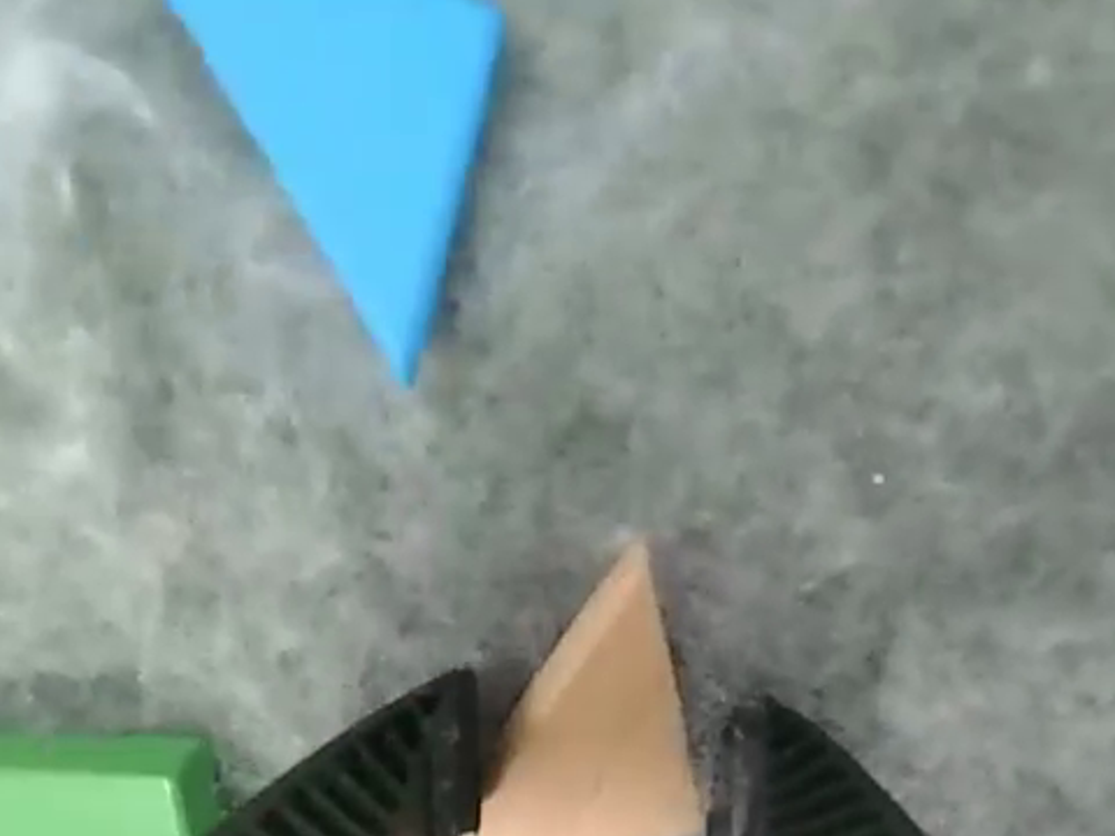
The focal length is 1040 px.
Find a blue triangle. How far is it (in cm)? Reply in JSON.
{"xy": [356, 84], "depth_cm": 9.2}
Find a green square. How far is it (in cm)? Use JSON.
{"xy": [36, 834], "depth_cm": 11.4}
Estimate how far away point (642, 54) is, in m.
0.097
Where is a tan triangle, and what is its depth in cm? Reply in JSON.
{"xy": [598, 781], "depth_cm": 11.7}
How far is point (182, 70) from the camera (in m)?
0.098
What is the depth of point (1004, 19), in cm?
9.5
